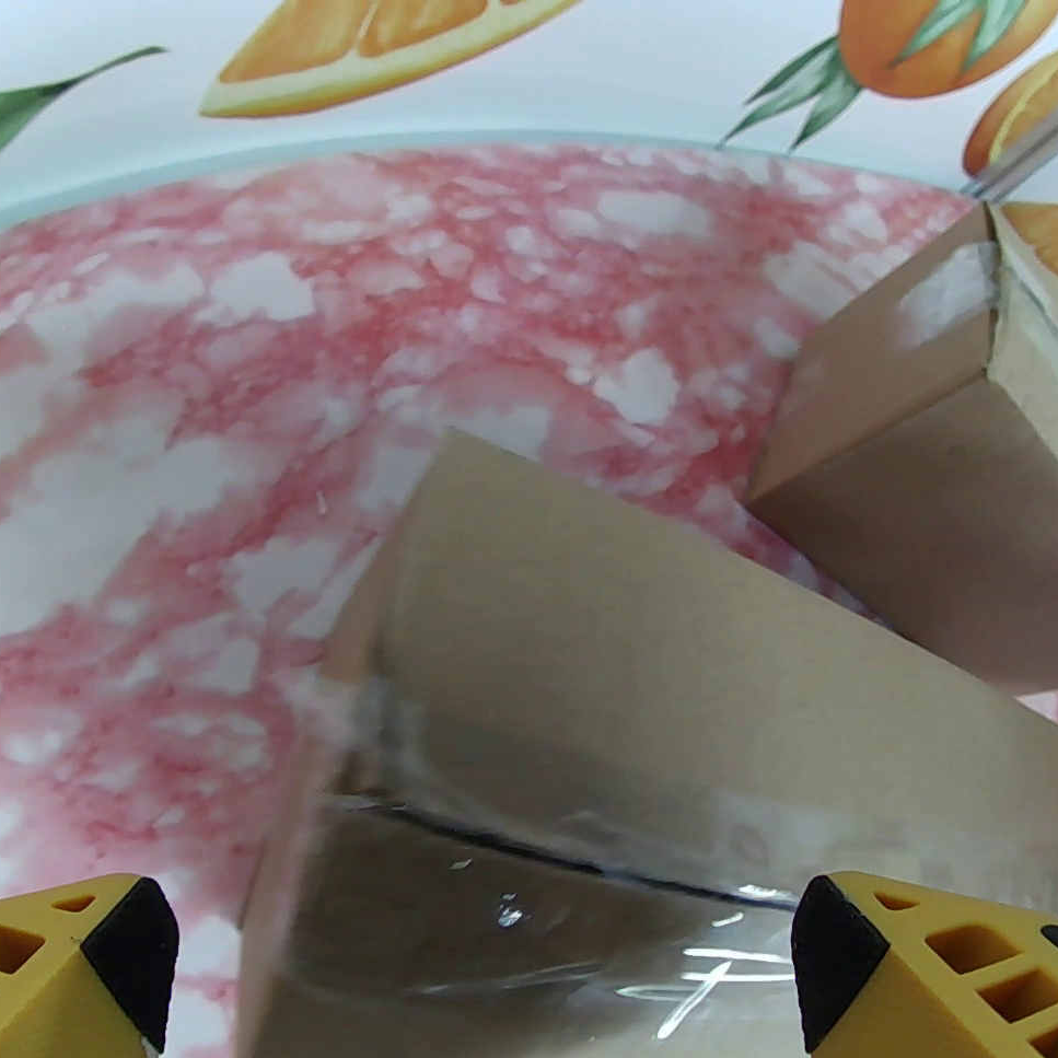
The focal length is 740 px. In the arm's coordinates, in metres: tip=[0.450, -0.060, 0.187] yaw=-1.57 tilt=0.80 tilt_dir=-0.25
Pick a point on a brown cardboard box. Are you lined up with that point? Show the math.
Brown cardboard box: at (964, 461)
Where the gripper would land if lowered straight down: (323, 828)
Gap right in the picture ≈ 0.225 m
Gap up in the picture ≈ 0.124 m
Picture right, in the arm's axes = (cos(yaw), sin(yaw)) = (cos(-1.57), sin(-1.57)) = (0.001, -1.000)
Picture up, in the arm's axes = (-sin(yaw), cos(yaw)) = (1.000, 0.001)
Move = gap right * picture right + gap up * picture up = 0.225 * (0.001, -1.000) + 0.124 * (1.000, 0.001) = (0.124, -0.225) m
Goal = tip + move = (0.450, -0.060) + (0.124, -0.225) = (0.574, -0.285) m
Distance to move = sqrt(0.124^2 + (-0.225)^2) = 0.257 m
Lined up (within 0.02 m)? 0.257 >= 0.02, so no
